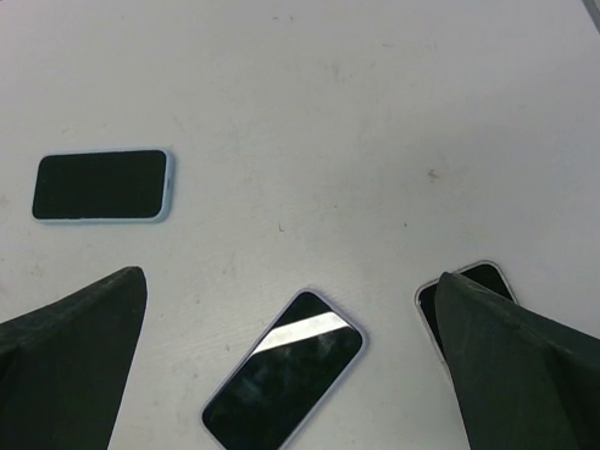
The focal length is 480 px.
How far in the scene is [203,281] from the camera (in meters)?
0.444

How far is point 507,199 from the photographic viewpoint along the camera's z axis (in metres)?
0.407

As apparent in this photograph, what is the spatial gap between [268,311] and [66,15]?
422 mm

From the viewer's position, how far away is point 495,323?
0.347 ft

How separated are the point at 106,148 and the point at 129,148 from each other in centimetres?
2.7

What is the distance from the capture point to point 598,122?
0.407m

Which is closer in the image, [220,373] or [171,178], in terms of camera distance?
[220,373]

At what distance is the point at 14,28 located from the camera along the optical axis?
0.561 m

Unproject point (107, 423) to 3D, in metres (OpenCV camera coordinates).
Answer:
(-0.048, 0.050, 0.120)

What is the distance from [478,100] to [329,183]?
0.154 meters

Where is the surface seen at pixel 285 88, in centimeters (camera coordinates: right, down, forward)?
(-1.4, -13.5, 47.2)

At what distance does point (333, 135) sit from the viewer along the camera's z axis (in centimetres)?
45.1

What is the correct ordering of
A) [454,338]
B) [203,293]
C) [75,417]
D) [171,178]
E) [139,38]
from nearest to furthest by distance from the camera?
[75,417] < [454,338] < [203,293] < [171,178] < [139,38]

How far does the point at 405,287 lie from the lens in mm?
407

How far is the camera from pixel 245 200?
453mm

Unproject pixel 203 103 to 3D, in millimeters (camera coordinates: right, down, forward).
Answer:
(-99, -124, 487)

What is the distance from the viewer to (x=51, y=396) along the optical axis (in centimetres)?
9.2

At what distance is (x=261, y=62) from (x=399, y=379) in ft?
1.075

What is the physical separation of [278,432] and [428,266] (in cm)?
18.4

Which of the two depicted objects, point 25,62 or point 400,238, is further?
point 25,62

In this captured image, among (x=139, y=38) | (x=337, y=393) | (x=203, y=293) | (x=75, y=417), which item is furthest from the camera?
(x=139, y=38)

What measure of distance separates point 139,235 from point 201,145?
107mm

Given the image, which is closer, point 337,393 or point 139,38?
point 337,393
